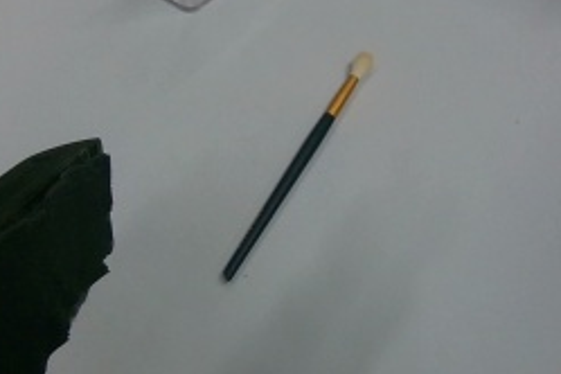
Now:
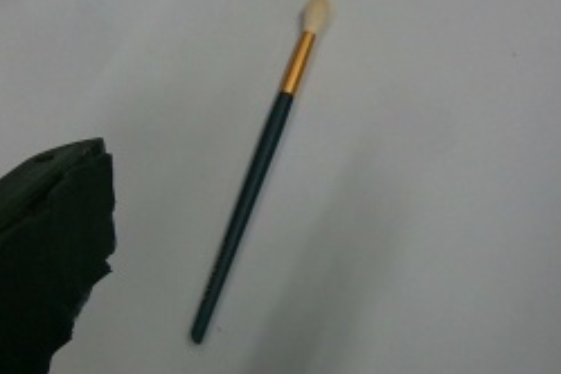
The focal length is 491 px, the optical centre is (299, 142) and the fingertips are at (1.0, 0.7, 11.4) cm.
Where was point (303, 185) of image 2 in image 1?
[331, 183]
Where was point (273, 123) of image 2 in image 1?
[314, 135]
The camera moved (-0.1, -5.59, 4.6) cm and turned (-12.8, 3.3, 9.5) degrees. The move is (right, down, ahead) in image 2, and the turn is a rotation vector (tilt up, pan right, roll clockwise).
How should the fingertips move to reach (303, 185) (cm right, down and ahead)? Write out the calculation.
Match in image 1: (331, 183)
Lens distortion: small
Without the rotation = (331, 183) rotated by (12.8, -3.3, -9.5) degrees = (300, 70)
Shift in y = 70 − 185 = -115 px
Pixels from centre = 70 − 142 = -72 px
Depth = (focal length × move down − pixels from centre × move ahead) / shift = (491 × (-5.59) − (-72) × 4.6) / (-115) = (-2744.69 − (-331.2)) / (-115) = -2413.49 / (-115) = 21.0 cm
Right of the camera = (x − centre x) × depth / focal length = (303 − 299) × 21.0 / 491 = 0.2 cm
Down from the camera = (y − centre y) × depth / focal length = (185 − 142) × 21.0 / 491 = 1.8 cm
From the fingertips = (right, down, depth) − fingertips = (0.2, 1.8, 21.0) − (1.0, 0.7, 11.4) = (-0.8, 1.1, 9.6) cm
Between the fingers? no
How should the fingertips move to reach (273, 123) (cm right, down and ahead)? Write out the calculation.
Match in image 1: (314, 135)
Lens distortion: small
Without the rotation = (314, 135) rotated by (12.8, -3.3, -9.5) degrees = (275, 23)
Shift in y = 23 − 123 = -100 px
Pixels from centre = 23 − 142 = -119 px
Depth = (focal length × move down − pixels from centre × move ahead) / shift = (491 × (-5.59) − (-119) × 4.6) / (-100) = (-2744.69 − (-547.4)) / (-100) = -2197.29 / (-100) = 22.0 cm
Right of the camera = (x − centre x) × depth / focal length = (273 − 299) × 22.0 / 491 = -1.2 cm
Down from the camera = (y − centre y) × depth / focal length = (123 − 142) × 22.0 / 491 = -0.9 cm
From the fingertips = (right, down, depth) − fingertips = (-1.2, -0.9, 22.0) − (1.0, 0.7, 11.4) = (-2.2, -1.6, 10.6) cm
Between the fingers? no
